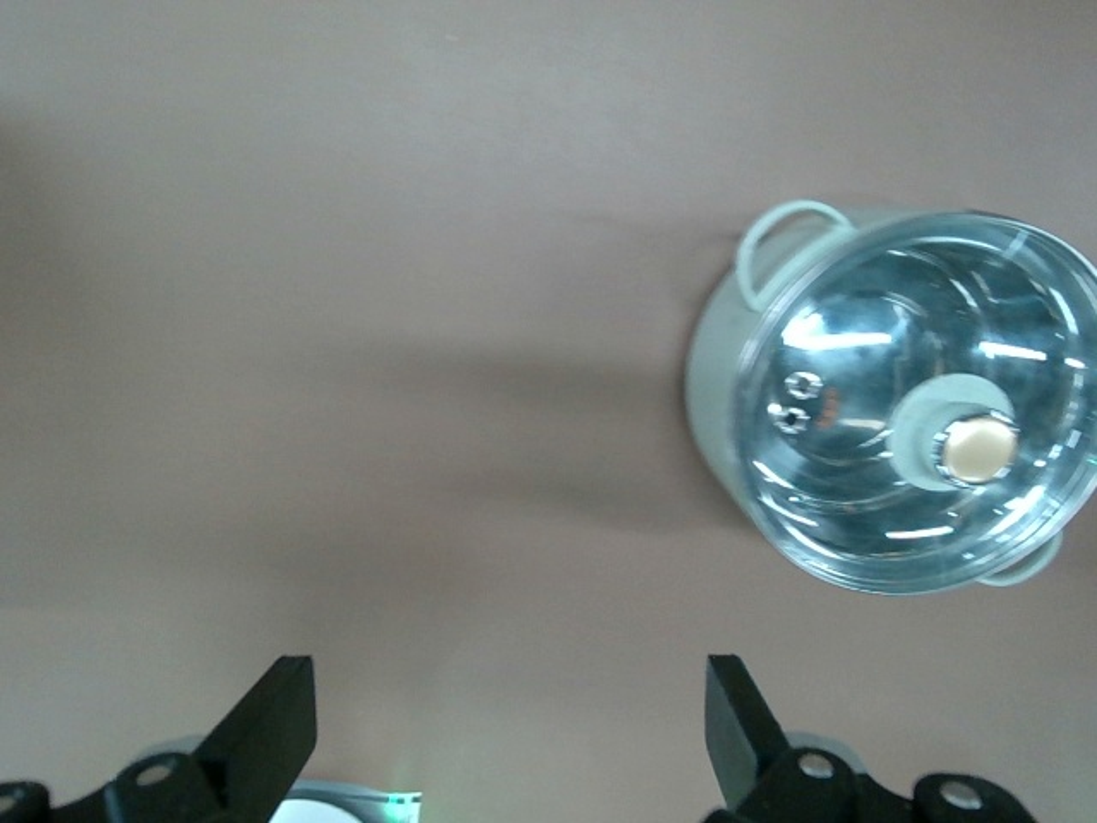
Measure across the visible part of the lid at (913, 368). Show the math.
Physical size ≈ 24.0 cm
Edges: (913, 218), (913, 592)
Size in the image = 592 - 218 = 374 px
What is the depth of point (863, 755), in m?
0.630
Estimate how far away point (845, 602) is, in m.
0.585
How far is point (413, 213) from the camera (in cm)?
48.6
